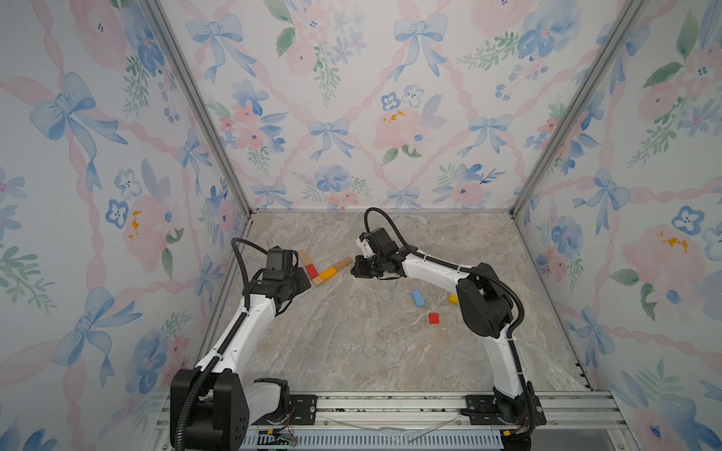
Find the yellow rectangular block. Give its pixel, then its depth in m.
(328, 273), 1.027 m
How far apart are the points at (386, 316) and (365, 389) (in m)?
0.227
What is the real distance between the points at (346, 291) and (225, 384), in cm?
60.1
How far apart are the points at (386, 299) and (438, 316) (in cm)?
18.1
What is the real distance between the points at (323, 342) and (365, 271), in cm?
25.8
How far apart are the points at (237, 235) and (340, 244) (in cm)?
45.9
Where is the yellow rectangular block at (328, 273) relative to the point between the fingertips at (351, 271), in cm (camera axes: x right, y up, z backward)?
-8.5, -1.4, -6.7
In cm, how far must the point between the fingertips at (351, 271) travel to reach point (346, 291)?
8.2
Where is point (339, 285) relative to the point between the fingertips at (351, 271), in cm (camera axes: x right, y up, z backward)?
-4.3, -5.5, -4.4
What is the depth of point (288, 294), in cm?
64.8
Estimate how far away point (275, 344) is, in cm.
87.6
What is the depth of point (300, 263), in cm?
106.1
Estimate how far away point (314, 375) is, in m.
0.818
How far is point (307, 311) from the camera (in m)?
0.940
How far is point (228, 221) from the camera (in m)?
1.129
